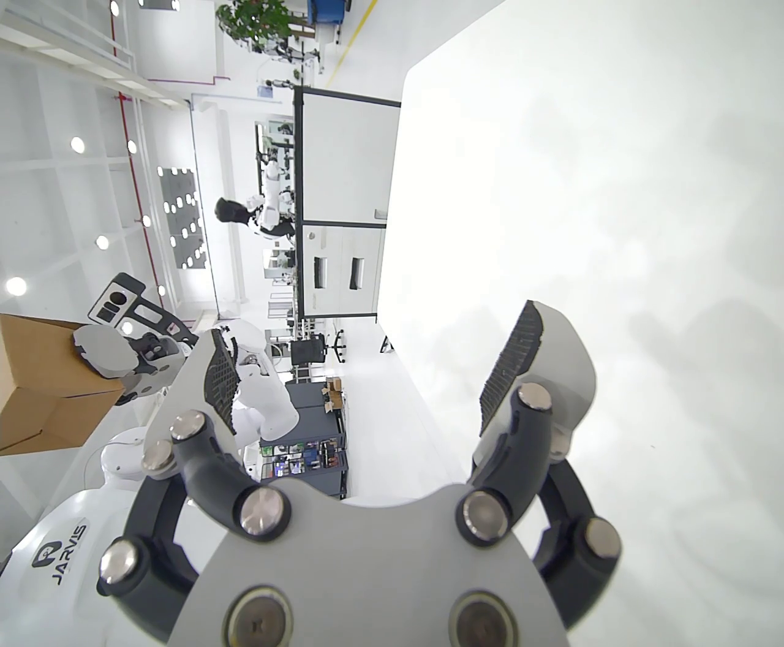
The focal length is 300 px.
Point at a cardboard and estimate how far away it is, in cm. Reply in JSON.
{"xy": [52, 398], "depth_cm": 21.0}
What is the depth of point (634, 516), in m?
0.198
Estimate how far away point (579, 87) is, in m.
0.231
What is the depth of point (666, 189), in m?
0.176
